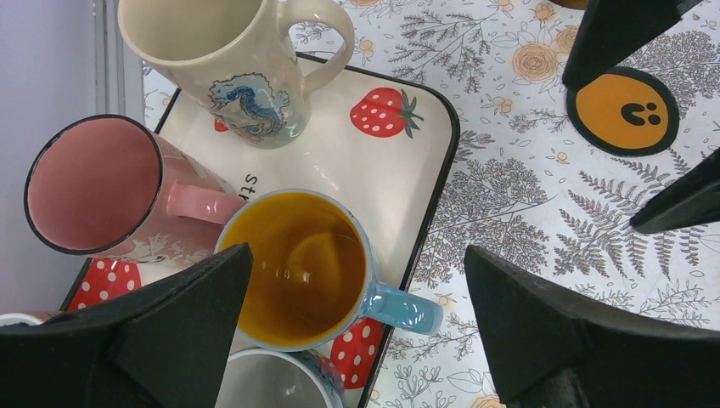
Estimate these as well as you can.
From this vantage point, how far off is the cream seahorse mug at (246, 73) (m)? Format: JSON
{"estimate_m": 0.222}
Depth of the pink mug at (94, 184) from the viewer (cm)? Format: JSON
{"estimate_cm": 24.8}
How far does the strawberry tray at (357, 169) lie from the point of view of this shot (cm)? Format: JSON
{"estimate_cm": 32.0}
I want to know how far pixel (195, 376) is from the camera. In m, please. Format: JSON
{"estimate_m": 0.101}
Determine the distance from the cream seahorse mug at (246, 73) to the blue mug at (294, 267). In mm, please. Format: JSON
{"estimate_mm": 150}
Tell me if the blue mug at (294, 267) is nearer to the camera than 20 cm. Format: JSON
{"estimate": false}
